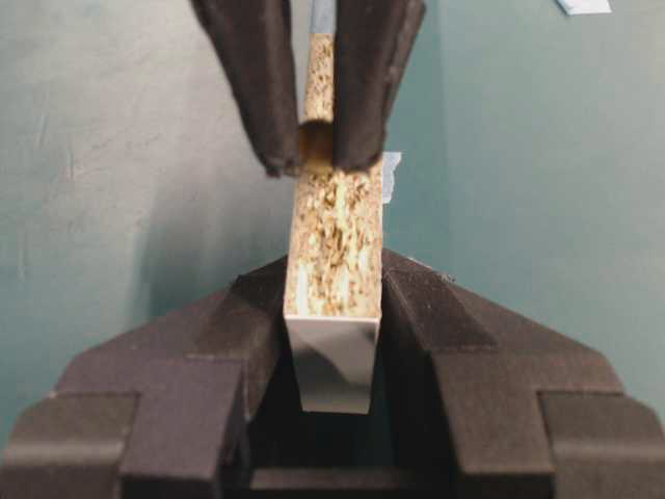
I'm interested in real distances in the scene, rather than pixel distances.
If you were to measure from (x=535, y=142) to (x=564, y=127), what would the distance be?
1.1 centimetres

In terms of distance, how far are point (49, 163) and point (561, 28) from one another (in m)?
0.161

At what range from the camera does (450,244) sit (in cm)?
16.7

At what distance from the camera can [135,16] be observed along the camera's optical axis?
0.207m

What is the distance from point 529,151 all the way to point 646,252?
4.0 centimetres

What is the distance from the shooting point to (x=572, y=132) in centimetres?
18.7

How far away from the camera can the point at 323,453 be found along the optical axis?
0.151m

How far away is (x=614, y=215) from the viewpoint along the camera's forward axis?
17.4cm

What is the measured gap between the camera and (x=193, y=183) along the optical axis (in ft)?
0.574

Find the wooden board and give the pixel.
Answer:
(333, 244)

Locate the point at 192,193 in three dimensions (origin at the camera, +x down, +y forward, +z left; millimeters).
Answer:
(-13, 173, 33)

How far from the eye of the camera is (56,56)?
7.82 inches

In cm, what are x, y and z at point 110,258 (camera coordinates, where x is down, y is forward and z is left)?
(0.3, 16.3, 5.2)

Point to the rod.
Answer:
(315, 145)

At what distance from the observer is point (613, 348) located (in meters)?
0.157

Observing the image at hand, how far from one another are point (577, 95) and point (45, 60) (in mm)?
159
